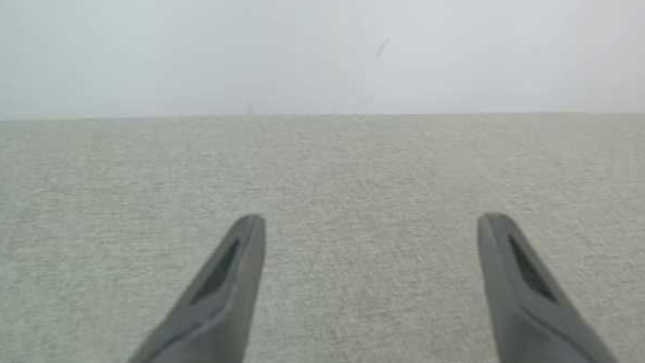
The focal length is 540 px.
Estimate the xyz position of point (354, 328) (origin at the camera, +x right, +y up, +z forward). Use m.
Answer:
(0.010, -0.045, 0.164)

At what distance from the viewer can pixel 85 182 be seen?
221mm

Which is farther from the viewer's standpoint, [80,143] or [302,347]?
[80,143]

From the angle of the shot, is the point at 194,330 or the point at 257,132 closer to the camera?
the point at 194,330

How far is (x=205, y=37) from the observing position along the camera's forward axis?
41.8cm

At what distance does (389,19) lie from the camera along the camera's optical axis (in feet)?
1.497

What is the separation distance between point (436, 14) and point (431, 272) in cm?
33.6

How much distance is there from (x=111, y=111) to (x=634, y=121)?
401 mm

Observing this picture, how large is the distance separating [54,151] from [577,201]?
0.242 m

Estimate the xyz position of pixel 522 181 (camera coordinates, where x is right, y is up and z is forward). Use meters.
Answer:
(0.100, 0.000, 0.262)

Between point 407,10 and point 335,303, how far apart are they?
347 millimetres

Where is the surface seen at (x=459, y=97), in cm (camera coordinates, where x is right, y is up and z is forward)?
(13.3, 8.2, 51.6)

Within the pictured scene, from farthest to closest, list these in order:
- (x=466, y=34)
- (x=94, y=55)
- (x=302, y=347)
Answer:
(x=466, y=34) > (x=94, y=55) > (x=302, y=347)

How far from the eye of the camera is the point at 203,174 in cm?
23.5

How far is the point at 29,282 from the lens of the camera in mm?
168

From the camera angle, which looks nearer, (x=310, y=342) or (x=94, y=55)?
(x=310, y=342)

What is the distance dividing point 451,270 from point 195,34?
30.0 cm

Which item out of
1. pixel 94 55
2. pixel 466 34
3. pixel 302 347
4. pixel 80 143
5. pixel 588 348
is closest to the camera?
pixel 588 348

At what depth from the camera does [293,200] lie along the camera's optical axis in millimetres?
223

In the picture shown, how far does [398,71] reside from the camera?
0.483 meters

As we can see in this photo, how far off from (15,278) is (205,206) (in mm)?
68

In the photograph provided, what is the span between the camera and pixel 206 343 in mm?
79

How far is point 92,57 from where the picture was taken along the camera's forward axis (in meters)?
0.399
